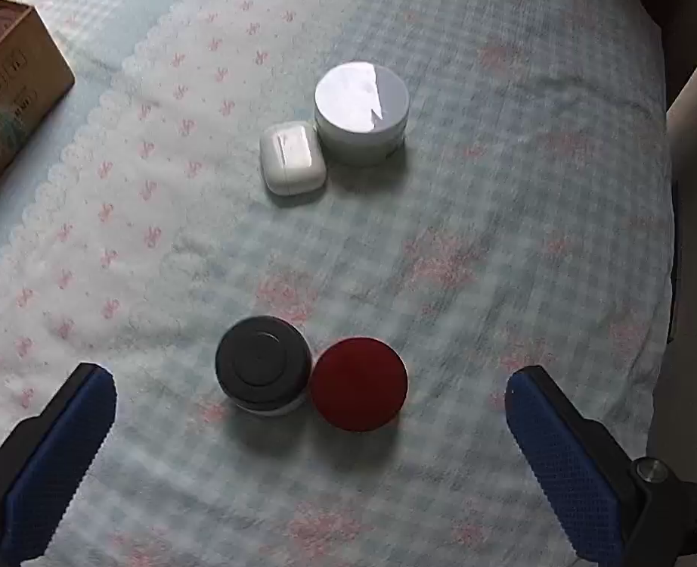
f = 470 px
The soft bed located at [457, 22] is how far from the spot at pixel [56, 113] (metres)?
Around 0.392 m
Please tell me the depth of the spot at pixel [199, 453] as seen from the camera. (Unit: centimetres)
Around 26.2 cm
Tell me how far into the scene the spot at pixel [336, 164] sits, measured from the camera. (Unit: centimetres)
Around 33.2 cm
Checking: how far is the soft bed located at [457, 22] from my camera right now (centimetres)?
Around 38.5 cm
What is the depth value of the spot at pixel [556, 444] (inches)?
Around 3.6 in
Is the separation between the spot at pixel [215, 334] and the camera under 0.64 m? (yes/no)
Yes
